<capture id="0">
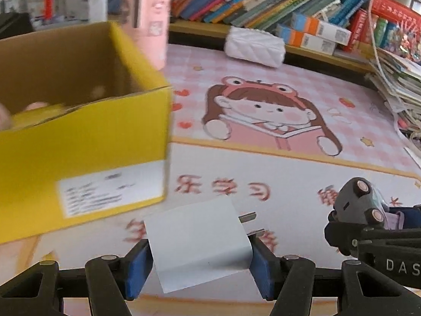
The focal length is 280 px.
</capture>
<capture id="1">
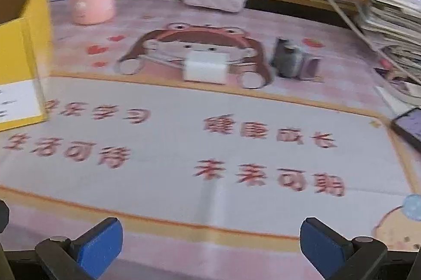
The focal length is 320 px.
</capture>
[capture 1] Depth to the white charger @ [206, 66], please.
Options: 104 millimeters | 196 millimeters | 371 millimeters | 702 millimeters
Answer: 371 millimeters
